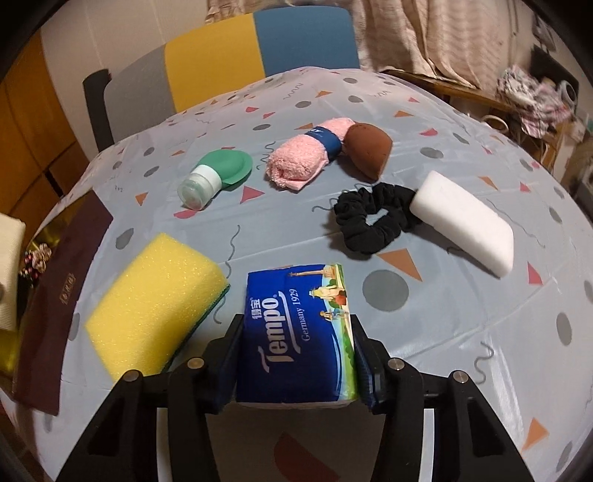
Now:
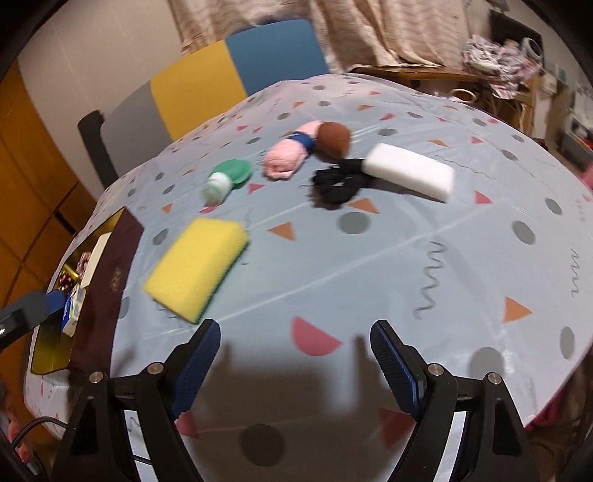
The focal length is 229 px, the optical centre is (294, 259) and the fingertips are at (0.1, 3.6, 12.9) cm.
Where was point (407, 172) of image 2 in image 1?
[470, 229]
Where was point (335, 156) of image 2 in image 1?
[369, 174]
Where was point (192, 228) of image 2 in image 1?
[154, 247]
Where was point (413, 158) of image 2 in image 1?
[474, 206]
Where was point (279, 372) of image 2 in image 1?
out of view
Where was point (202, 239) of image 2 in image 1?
[162, 269]
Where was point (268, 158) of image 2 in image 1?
[277, 158]
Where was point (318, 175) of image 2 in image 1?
[347, 205]
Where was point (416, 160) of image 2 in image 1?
[477, 211]
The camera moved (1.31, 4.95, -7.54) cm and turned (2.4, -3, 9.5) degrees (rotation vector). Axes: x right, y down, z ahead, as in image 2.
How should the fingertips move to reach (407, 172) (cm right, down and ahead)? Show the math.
Same point in image 1: (470, 229)
Lens distortion: too large to triangulate
Estimated depth ≈ 20.0 cm
Right of the camera ≈ 11.6 cm
Down from the camera ≈ -8.9 cm
Offset = (right, down, depth) - fingertips = (11.6, -8.9, 20.0) - (0.1, 3.6, 12.9) = (11.5, -12.5, 7.1) cm
Is that point where the fingertips would close? no
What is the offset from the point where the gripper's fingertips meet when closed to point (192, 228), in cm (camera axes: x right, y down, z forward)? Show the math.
Same point in image 1: (154, 247)
Lens distortion: too large to triangulate
Estimated depth ≈ 22.5 cm
Right of the camera ≈ -10.8 cm
Down from the camera ≈ -3.3 cm
Offset = (right, down, depth) - fingertips = (-10.8, -3.3, 22.5) - (0.1, 3.6, 12.9) = (-10.9, -6.9, 9.6) cm
Is that point where the fingertips would close? no
